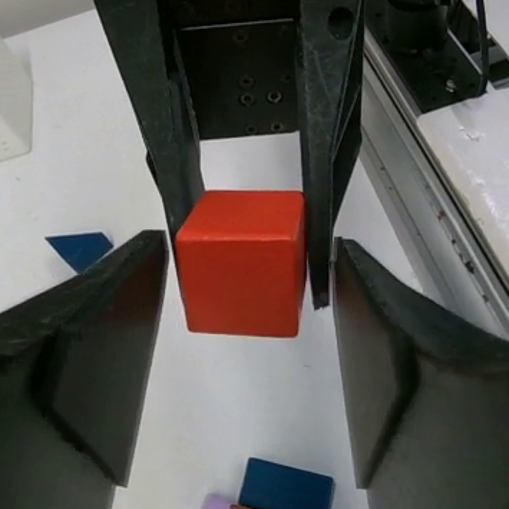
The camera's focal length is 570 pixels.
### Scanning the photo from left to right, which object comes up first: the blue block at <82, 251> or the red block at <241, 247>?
the blue block

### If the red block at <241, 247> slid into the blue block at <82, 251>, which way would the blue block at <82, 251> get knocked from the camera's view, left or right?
left

